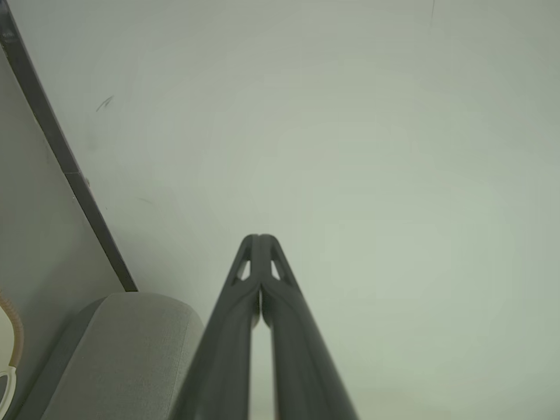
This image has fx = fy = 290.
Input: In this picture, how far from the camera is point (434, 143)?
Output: 77 cm
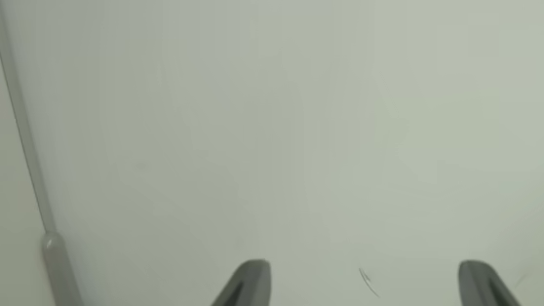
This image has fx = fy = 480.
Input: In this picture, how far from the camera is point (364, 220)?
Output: 76 cm
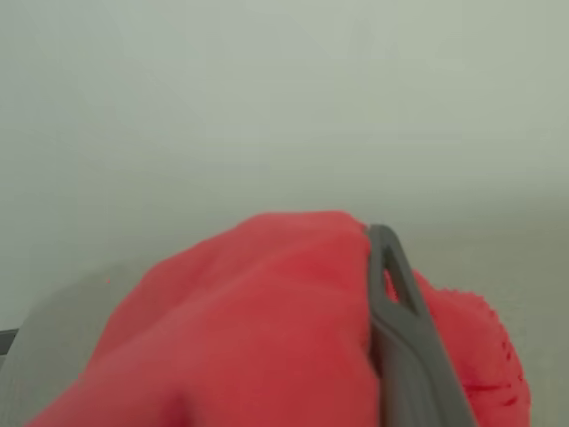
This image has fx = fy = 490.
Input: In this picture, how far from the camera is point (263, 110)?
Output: 63 cm
